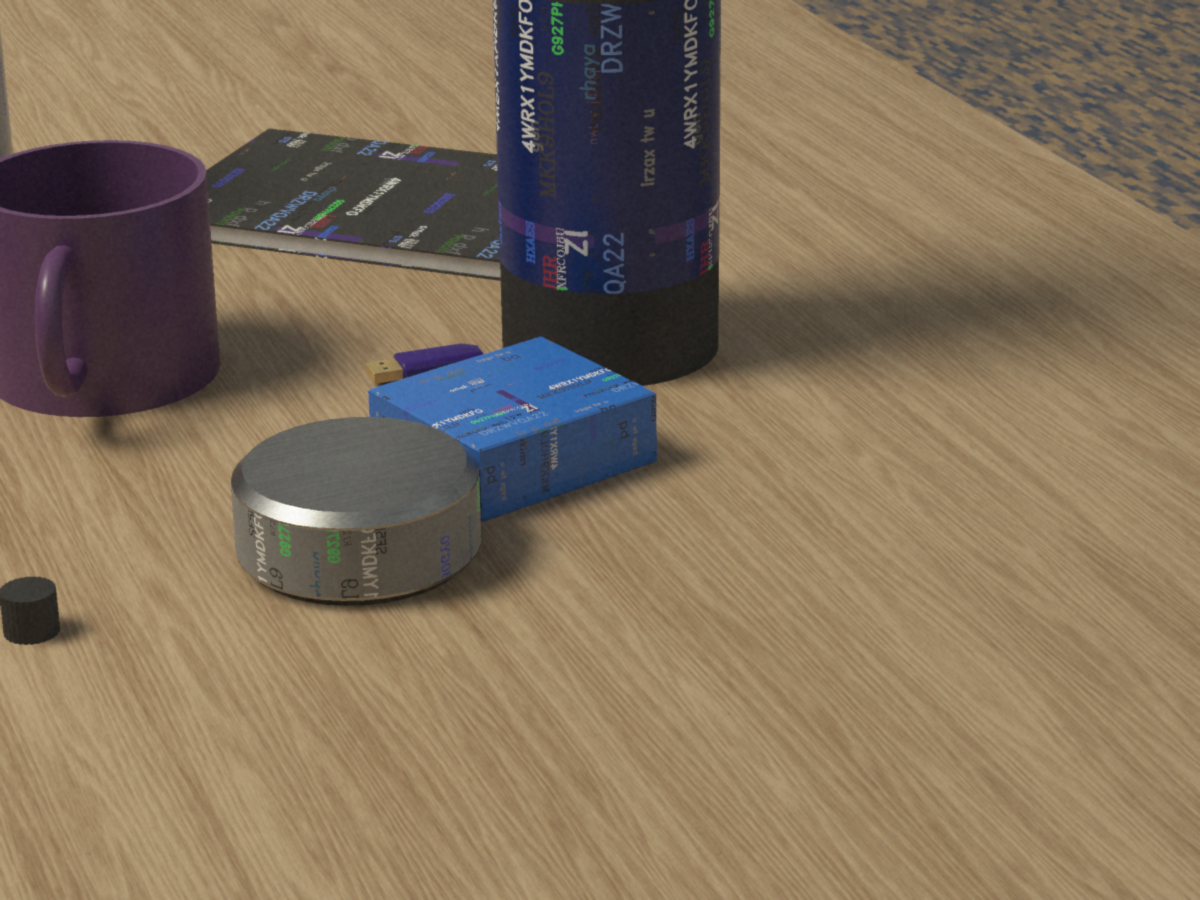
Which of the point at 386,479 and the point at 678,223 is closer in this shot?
the point at 386,479

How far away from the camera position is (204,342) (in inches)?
44.10

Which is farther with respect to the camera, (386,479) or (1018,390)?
(1018,390)

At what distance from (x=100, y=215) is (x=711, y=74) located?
0.238m

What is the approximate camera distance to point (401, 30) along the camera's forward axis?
157.0 cm

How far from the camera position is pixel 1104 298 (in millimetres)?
1200

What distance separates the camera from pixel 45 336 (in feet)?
3.435

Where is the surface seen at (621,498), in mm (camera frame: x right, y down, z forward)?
(8, 18, 1030)

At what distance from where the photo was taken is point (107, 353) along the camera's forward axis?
1091mm

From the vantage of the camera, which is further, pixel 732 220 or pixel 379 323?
pixel 732 220

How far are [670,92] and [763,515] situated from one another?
172 mm

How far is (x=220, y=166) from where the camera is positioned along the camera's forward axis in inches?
52.66

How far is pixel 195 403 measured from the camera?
1.111 metres

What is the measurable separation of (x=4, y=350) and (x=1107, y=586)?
0.434m

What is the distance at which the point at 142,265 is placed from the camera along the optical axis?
1.082 metres

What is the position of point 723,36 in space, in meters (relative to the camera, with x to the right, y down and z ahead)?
(0.067, -0.225, 1.553)

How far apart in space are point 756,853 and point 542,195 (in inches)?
14.05

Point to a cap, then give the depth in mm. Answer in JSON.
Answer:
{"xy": [29, 610], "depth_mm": 930}

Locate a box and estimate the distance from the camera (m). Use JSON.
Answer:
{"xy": [531, 420], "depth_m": 1.023}
